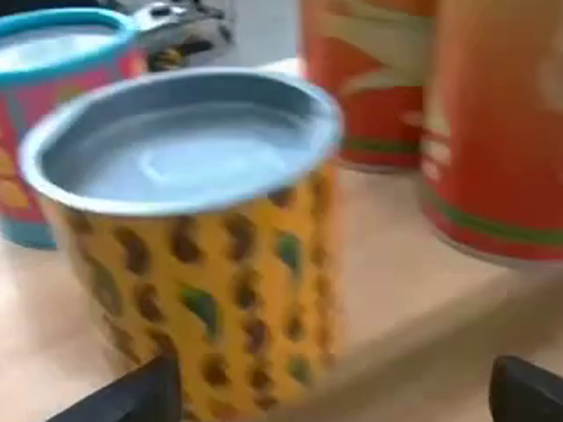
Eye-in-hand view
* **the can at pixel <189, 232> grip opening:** 2.0 in.
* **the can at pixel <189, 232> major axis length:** 3.2 in.
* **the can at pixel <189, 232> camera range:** 3.7 in.
